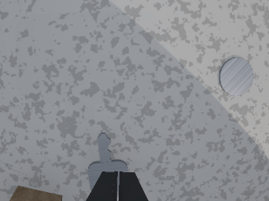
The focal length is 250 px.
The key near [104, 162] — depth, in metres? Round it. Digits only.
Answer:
0.16
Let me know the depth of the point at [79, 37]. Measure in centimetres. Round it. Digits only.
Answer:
14
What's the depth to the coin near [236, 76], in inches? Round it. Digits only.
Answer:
6
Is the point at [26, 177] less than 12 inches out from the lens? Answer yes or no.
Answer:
Yes
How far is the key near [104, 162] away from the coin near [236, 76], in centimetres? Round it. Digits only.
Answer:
10
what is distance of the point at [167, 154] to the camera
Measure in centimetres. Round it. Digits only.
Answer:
17
